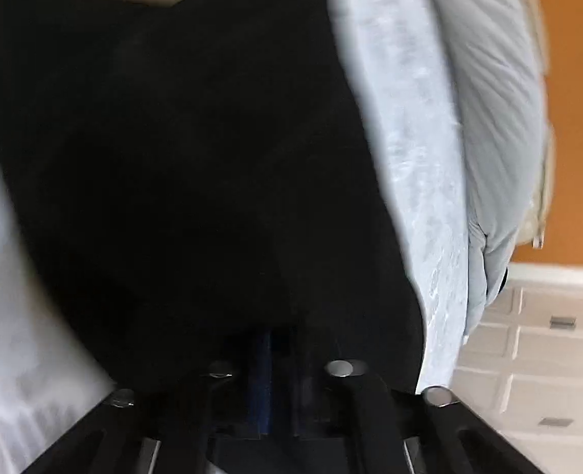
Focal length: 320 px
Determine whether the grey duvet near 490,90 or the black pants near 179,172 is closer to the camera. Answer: The black pants is closer to the camera.
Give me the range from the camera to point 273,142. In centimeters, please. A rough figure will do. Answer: I'd say 15 cm.
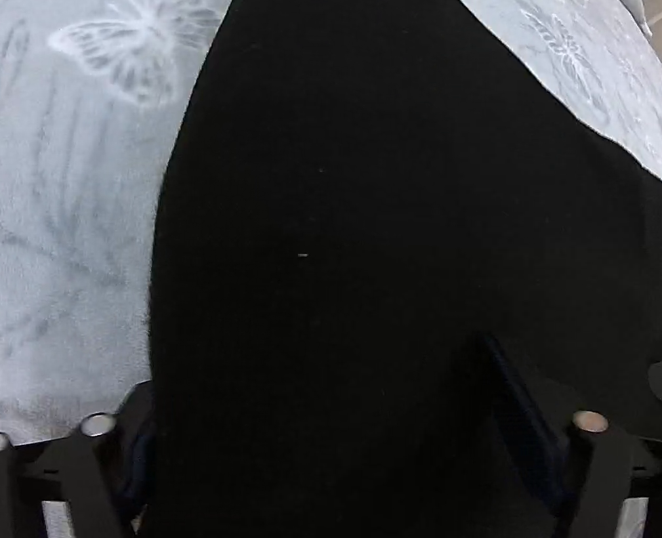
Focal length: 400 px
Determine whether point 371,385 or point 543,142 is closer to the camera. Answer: Point 371,385 is closer to the camera.
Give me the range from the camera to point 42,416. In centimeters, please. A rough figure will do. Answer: I'd say 9 cm.
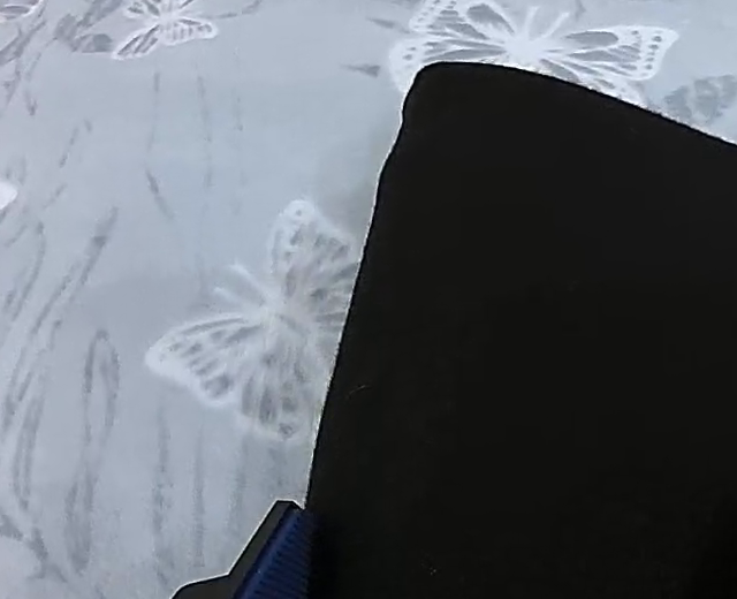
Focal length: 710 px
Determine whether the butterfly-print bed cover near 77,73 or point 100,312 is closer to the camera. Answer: Point 100,312 is closer to the camera.
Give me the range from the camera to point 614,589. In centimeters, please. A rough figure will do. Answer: I'd say 12 cm.
